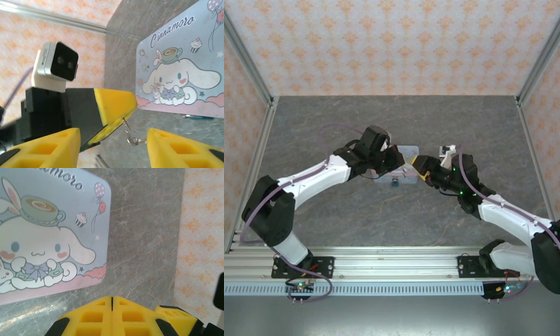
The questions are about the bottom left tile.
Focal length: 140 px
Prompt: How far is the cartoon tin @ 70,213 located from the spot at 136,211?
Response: ~238 millimeters

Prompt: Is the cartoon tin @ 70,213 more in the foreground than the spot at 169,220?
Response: yes

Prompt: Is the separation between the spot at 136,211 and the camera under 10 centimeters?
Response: no

